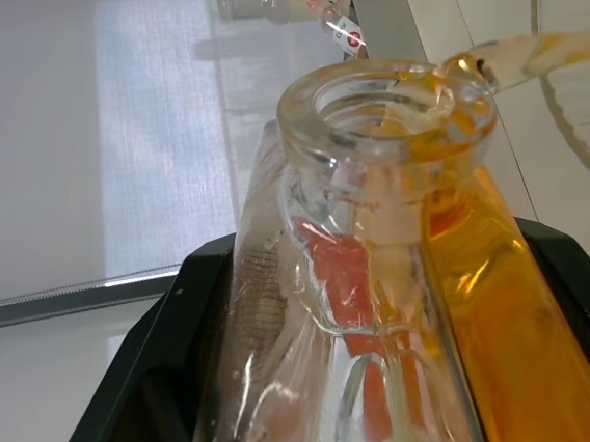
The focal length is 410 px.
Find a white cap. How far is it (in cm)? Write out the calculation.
Pixel: (239, 3)
Opposite edges: (218, 6), (260, 0)
Span in the image = sqrt((260 - 218)^2 + (6 - 0)^2) = 42 px
True span ≈ 5.5 cm
Depth = focal length * true span / span in the image = 410 * 5.5 / 42 = 53.7 cm
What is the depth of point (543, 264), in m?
0.073
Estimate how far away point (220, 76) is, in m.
0.700
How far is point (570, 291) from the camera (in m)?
0.067
